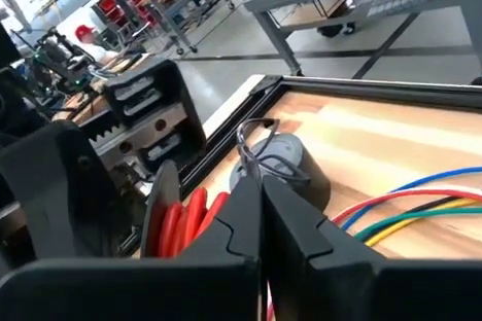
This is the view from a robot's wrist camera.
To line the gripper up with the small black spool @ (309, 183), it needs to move 7.5 cm to the right.
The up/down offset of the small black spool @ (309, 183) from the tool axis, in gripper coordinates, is 12.1 cm down.
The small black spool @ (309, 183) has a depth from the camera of 35.9 cm.
